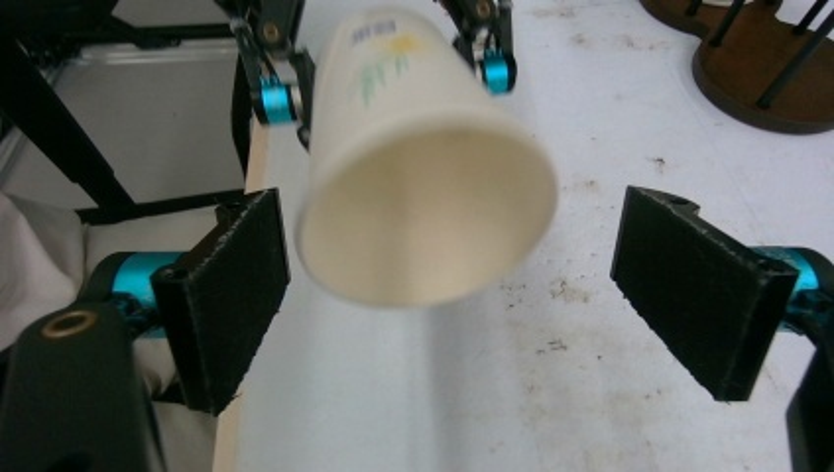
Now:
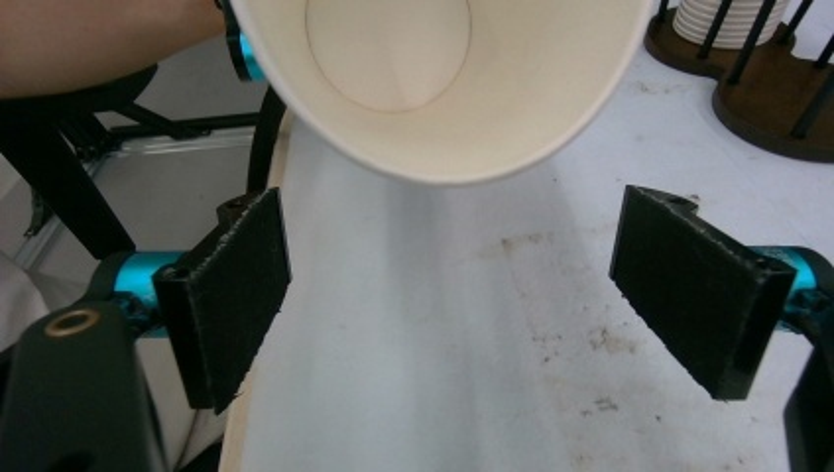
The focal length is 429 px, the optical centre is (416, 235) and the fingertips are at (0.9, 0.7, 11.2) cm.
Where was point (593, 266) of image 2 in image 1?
[560, 223]
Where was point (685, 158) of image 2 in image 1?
[658, 120]
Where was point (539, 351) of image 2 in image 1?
[505, 297]
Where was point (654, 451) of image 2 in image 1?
[592, 383]
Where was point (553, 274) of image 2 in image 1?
[524, 229]
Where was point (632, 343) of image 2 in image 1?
[586, 293]
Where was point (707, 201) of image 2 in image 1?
[670, 165]
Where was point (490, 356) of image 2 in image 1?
[462, 302]
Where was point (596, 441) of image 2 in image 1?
[546, 374]
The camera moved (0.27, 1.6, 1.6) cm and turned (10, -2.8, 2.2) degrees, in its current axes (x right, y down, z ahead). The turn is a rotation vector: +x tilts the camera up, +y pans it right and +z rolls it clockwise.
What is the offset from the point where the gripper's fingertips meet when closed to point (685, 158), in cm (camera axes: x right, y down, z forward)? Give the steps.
Match in image 1: (658, 120)
Lens distortion: small
With the camera's turn undone = (658, 120) rotated by (-10, 2.8, -2.2) degrees = (675, 186)
Parallax in y = 186 − 158 = 28 px
Pixels from centre = 186 − 235 = -49 px
Depth = (focal length × move down − pixels from centre × move ahead) ÷ parallax = (429 × 1.6 − (-49) × 1.6) ÷ 28 = (686.4 − (-78.4)) ÷ 28 = 764.8 ÷ 28 = 27.3 cm
Right of the camera ≈ 17.3 cm
Down from the camera ≈ -5.0 cm
Offset = (right, down, depth) − fingertips = (17.3, -5.0, 27.3) − (0.9, 0.7, 11.2) = (16.4, -5.7, 16.1) cm
If I closed now, would that point be between the fingertips? no
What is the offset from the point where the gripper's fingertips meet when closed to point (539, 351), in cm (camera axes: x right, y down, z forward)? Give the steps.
Match in image 1: (505, 297)
Lens distortion: small
With the camera's turn undone = (505, 297) rotated by (-10, 2.8, -2.2) degrees = (535, 373)
Parallax in y = 373 − 351 = 22 px
Pixels from centre = 373 − 235 = 138 px
Depth = (focal length × move down − pixels from centre × move ahead) ÷ parallax = (429 × 1.6 − 138 × 1.6) ÷ 22 = (686.4 − 220.8) ÷ 22 = 465.6 ÷ 22 = 21.2 cm
Right of the camera = (x − centre x) × depth ÷ focal length = (539 − 416) × 21.2 ÷ 429 = 6.1 cm
Down from the camera = (y − centre y) × depth ÷ focal length = (351 − 235) × 21.2 ÷ 429 = 5.7 cm
Offset = (right, down, depth) − fingertips = (6.1, 5.7, 21.2) − (0.9, 0.7, 11.2) = (5.2, 5.0, 10.0) cm
If I closed now, would that point be between the fingertips? no
